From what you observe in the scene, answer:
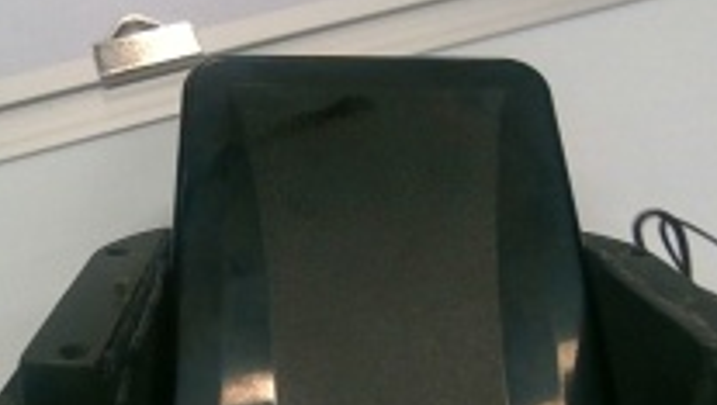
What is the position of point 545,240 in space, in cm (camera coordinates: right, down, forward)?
(2.1, 0.4, 8.6)

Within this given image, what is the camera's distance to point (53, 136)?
12.7cm

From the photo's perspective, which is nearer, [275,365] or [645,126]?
[275,365]

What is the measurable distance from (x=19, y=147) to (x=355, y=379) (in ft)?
0.268

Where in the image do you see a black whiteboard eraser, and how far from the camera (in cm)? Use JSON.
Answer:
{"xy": [368, 382], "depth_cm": 7.5}

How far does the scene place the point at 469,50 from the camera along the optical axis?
14.8cm

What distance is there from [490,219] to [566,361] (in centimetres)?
1.8

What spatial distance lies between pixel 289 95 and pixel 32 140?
0.060m

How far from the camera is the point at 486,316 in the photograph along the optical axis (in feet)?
0.263

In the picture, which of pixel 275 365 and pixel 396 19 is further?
pixel 396 19

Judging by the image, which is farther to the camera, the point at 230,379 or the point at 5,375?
the point at 5,375

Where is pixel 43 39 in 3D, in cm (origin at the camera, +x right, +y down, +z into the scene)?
(-6.5, -3.3, 15.3)

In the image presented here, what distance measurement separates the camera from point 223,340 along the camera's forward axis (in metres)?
0.075

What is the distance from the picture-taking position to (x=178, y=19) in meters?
0.158

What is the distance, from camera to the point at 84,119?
0.130 m

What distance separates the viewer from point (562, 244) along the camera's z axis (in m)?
0.087

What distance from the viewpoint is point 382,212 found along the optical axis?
8.4 cm

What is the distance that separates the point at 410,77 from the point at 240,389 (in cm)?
4.4
